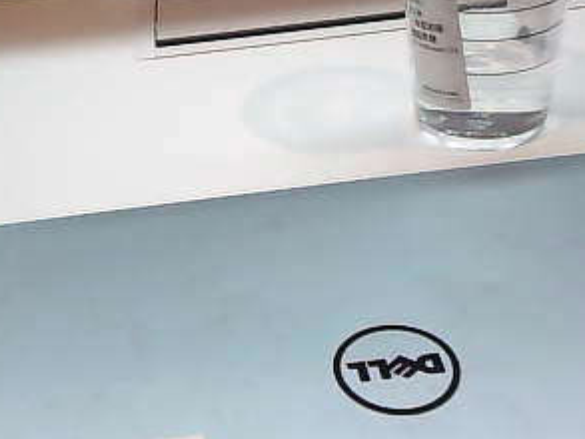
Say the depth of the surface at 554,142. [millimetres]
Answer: 458 millimetres.
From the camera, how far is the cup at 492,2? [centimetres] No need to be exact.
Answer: About 40 centimetres from the camera.
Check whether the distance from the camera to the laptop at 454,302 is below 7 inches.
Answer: no
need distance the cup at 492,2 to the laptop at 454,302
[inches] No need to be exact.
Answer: Just about 6 inches.
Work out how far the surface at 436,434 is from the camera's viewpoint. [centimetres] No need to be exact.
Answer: The camera is 28 centimetres from the surface at 436,434.
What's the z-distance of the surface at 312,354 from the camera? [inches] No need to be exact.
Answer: About 12 inches.
